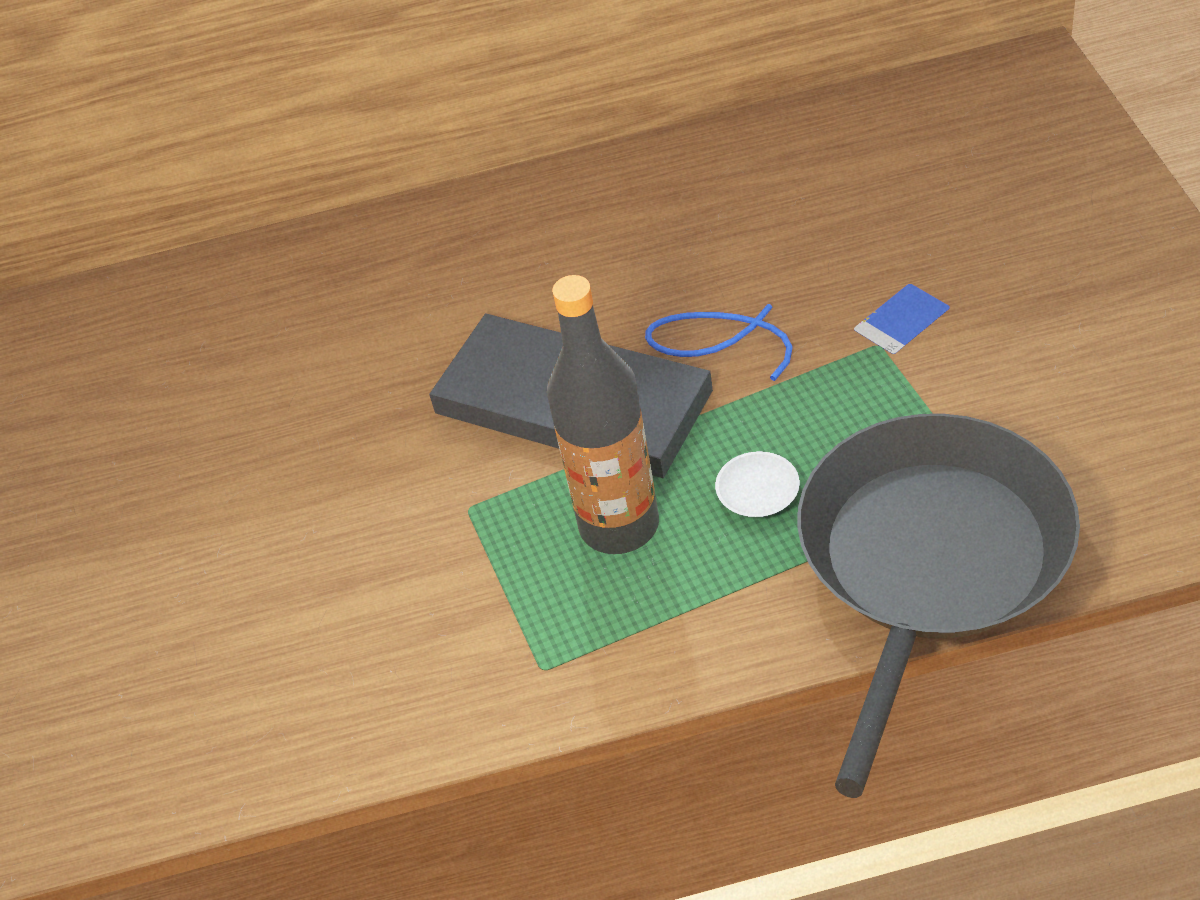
Q1. I'm trying to tell which is farther from the camera, the card at (901, 318) or the bottle at (600, 430).
A1. the card

Q2. depth from camera for the pan at (932, 541)
A2. 1.45 meters

Q3. depth of the point at (78, 893)
A3. 1.36 meters

Q4. Range to the point at (1041, 260)?
A4. 1.67 meters

Q5. I want the one farther from the camera, the point at (876, 747) or the point at (907, 529).
A5. the point at (907, 529)

Q6. Straight-line distance, the pan at (932, 541) to the card at (901, 318)?
A6. 0.28 meters

